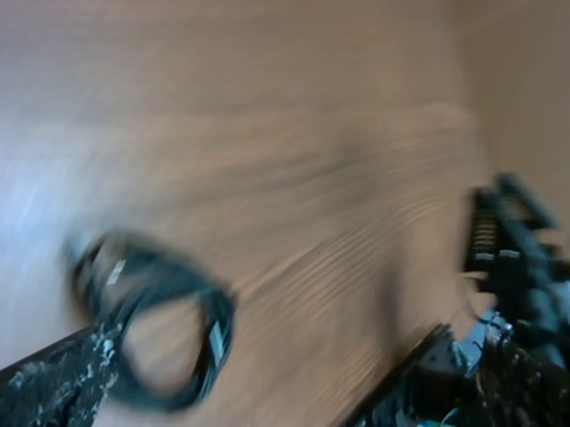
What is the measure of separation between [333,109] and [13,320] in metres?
0.439

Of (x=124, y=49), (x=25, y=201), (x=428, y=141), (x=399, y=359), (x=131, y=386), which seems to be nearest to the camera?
(x=25, y=201)

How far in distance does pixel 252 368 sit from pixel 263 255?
113 millimetres

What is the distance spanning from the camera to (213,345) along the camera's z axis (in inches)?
14.06

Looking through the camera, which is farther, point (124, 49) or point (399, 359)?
point (399, 359)

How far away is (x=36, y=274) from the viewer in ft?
0.911

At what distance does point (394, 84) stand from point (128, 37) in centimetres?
47.8

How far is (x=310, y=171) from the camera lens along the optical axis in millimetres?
490

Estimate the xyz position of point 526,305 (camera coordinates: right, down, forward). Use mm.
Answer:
(228, 87, 353)

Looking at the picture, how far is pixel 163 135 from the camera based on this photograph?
14.32 inches

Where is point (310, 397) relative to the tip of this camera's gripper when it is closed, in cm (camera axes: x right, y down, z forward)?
(2.6, 16.9, 32.7)

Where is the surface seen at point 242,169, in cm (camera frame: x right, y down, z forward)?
(-4.5, -4.8, 41.8)

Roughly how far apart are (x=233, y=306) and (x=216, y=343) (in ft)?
0.123

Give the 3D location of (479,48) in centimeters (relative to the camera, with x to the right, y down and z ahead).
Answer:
(44.0, -37.6, 85.3)

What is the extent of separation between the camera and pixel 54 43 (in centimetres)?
31.5

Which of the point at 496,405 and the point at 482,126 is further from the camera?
the point at 482,126

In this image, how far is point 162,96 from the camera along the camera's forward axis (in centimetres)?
37.0

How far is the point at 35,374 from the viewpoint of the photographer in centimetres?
7.1

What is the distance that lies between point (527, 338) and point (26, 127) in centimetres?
46.3

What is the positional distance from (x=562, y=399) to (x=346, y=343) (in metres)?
0.430

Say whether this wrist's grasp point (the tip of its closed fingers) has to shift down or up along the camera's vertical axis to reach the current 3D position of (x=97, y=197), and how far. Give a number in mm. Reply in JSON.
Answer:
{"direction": "up", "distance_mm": 47}

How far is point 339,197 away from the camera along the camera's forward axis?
1.704ft

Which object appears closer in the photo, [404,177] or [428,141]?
[404,177]

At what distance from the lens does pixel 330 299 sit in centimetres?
47.2

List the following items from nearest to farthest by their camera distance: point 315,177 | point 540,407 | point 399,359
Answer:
point 540,407
point 315,177
point 399,359

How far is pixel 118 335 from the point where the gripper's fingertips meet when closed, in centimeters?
25.6

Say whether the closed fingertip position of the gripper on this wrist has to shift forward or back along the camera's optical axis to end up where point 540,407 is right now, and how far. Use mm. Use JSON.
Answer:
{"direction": "back", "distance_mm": 24}
